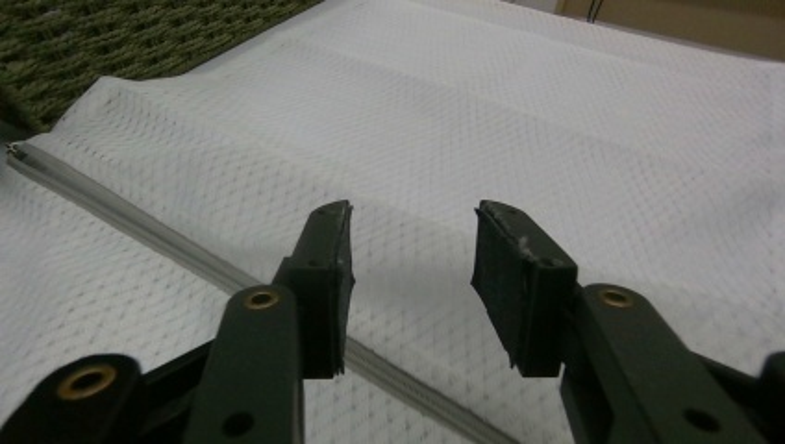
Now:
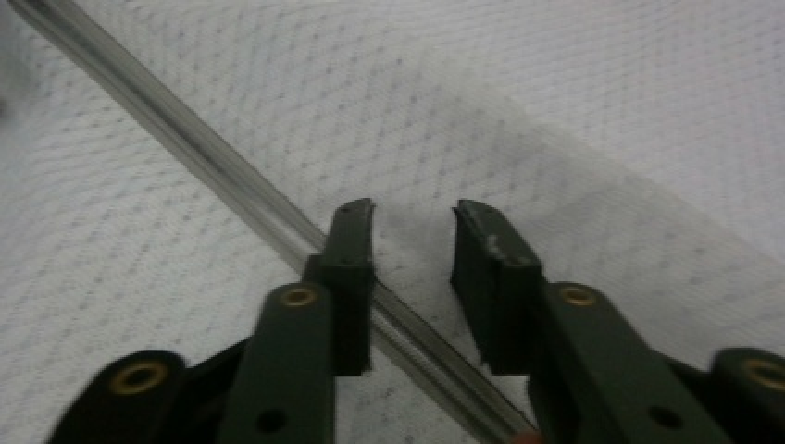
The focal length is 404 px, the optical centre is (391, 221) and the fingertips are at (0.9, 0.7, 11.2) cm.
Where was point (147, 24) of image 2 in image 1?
[117, 169]
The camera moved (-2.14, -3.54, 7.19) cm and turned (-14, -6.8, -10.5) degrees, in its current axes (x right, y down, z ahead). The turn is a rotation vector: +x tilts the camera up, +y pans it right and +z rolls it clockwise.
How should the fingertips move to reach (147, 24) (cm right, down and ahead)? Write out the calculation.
Match in image 1: (117, 169)
Lens distortion: small
Without the rotation = (117, 169) rotated by (14, 6.8, 10.5) degrees = (187, 25)
Disparity in x = 187 − 147 = 40 px
Pixels from centre = 187 − 391 = -204 px
Depth = (focal length × move right − pixels from centre × move ahead) / disparity = (404 × (-2.14) − (-204) × 7.19) / 40 = (-864.56 − (-1466.76)) / 40 = 602.2 / 40 = 15.1 cm
Right of the camera = (x − centre x) × depth / focal length = (147 − 391) × 15.1 / 404 = -9.1 cm
Down from the camera = (y − centre y) × depth / focal length = (24 − 221) × 15.1 / 404 = -7.4 cm
From the fingertips = (right, down, depth) − fingertips = (-9.1, -7.4, 15.1) − (0.9, 0.7, 11.2) = (-10.0, -8.1, 3.9) cm
Is that point where the fingertips would close? no
